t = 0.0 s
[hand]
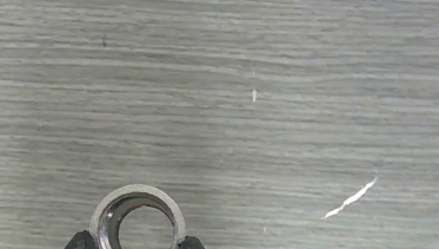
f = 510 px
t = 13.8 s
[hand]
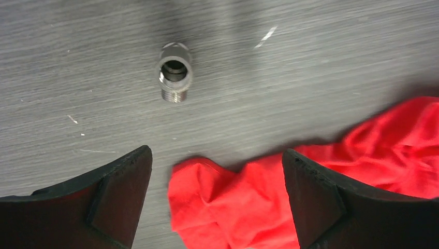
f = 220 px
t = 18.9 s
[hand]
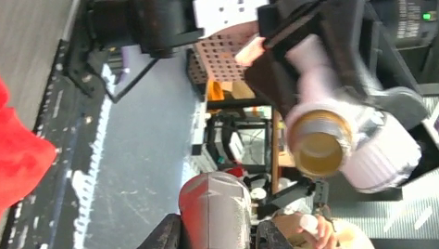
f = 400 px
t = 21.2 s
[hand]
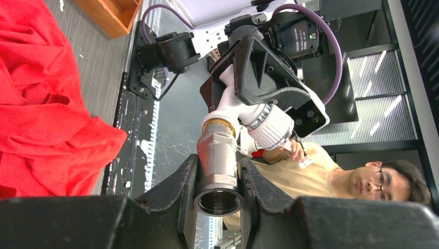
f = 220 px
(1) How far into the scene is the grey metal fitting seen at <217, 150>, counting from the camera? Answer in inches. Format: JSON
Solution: {"estimate_in": 5.0}
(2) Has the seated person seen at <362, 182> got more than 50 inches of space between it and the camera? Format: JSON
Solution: {"estimate": false}
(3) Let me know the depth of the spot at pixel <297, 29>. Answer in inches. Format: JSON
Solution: {"estimate_in": 11.2}
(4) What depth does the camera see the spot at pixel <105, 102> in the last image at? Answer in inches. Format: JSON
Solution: {"estimate_in": 17.9}
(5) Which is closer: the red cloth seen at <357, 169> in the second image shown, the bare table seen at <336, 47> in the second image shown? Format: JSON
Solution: {"estimate": "bare table"}
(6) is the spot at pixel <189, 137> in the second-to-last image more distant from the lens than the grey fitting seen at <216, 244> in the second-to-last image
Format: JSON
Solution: {"estimate": true}
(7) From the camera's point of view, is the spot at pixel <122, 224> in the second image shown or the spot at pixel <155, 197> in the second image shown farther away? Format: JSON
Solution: {"estimate": "spot at pixel <155, 197> in the second image shown"}
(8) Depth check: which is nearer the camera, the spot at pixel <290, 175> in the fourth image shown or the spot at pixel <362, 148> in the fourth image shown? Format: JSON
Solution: {"estimate": "spot at pixel <290, 175> in the fourth image shown"}
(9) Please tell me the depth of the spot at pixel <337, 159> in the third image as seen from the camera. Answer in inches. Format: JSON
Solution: {"estimate_in": 5.7}
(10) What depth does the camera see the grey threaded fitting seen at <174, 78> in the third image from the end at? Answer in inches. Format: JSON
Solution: {"estimate_in": 6.2}
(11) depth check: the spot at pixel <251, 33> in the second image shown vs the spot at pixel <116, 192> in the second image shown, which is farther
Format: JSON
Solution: {"estimate": "spot at pixel <251, 33> in the second image shown"}
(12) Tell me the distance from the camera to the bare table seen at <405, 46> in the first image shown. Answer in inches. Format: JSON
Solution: {"estimate_in": 8.6}
